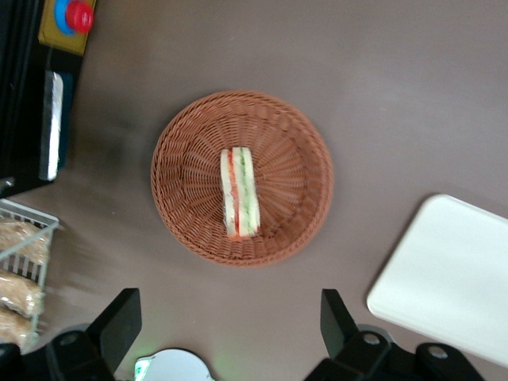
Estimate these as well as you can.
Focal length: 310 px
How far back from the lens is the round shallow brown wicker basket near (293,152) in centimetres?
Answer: 51.6 centimeters
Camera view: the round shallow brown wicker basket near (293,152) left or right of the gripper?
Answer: right
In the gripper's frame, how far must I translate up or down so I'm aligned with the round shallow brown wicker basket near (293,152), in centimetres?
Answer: up: 6.4 centimeters
